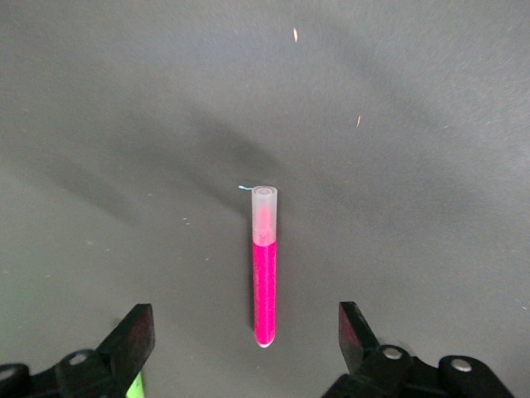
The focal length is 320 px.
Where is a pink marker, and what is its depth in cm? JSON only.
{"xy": [263, 195], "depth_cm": 19.4}
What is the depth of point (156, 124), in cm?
19.1
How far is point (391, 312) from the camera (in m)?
0.231
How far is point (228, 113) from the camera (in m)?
0.182
